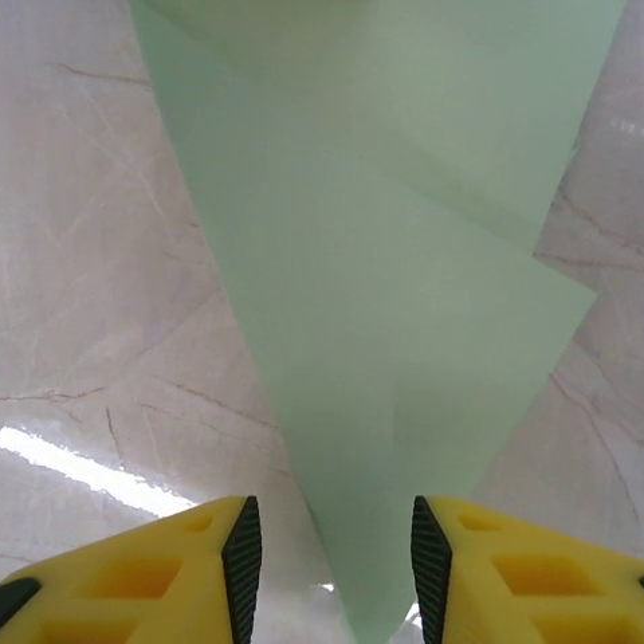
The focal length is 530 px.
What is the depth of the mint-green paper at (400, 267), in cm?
12.5
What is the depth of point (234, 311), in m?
0.127
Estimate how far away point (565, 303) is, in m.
0.124
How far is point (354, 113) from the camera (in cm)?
12.7
